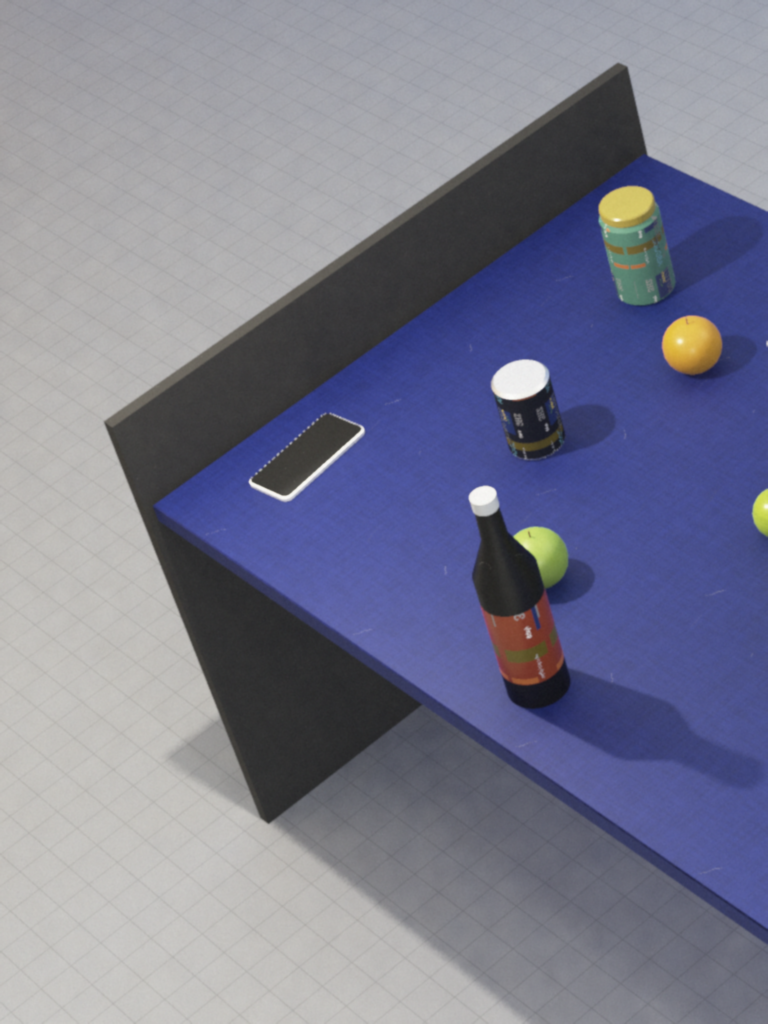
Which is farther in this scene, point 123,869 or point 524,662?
point 123,869

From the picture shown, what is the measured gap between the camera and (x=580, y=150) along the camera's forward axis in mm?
4244

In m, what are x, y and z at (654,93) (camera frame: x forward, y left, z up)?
(5.529, -0.488, 0.755)

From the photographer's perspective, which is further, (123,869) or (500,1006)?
(123,869)

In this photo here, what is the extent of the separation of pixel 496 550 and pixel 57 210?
2494mm

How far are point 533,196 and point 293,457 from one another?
1.775 ft

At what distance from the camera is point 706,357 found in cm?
388.7

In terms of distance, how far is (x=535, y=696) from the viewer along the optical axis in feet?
11.596

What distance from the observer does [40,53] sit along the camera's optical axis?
6160 millimetres

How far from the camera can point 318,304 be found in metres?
4.050

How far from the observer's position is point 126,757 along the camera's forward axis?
4.571 metres

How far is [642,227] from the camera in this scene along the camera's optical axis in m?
3.973

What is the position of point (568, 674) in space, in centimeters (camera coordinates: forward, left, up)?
(355.9, -21.4, -18.9)

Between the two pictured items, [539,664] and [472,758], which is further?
[472,758]

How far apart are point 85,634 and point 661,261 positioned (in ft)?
4.117

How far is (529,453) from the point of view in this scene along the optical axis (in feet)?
12.688

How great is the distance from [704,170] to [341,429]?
1527 millimetres
